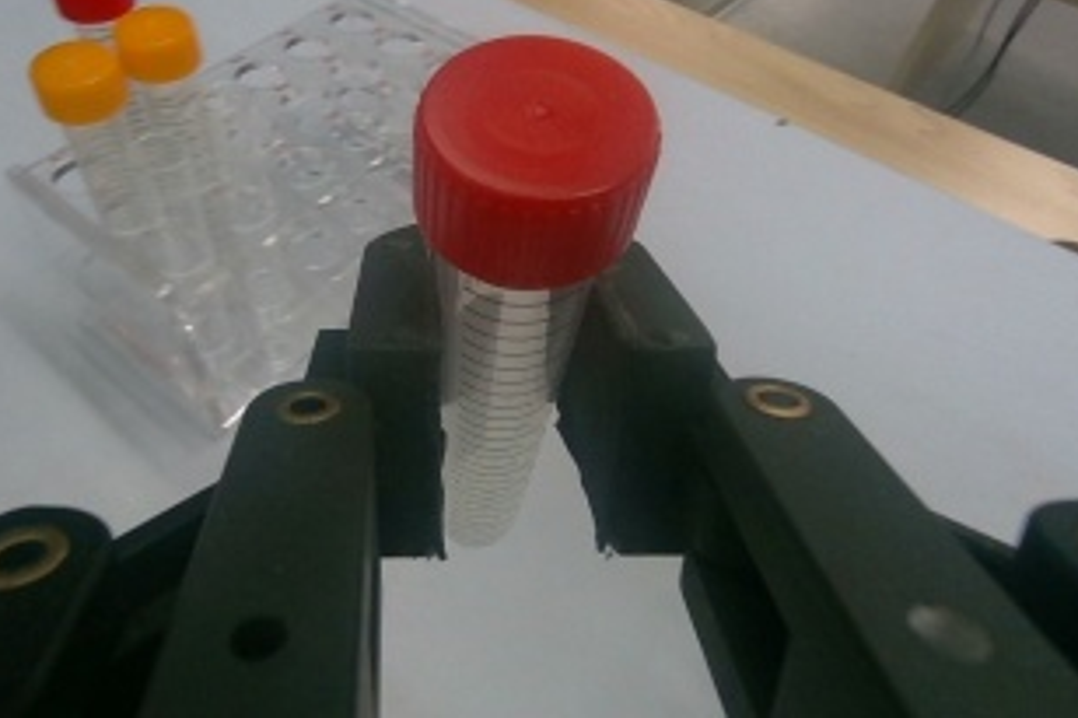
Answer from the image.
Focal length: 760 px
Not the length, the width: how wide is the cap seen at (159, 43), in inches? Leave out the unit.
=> 0.8
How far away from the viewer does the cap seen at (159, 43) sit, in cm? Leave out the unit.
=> 19.0
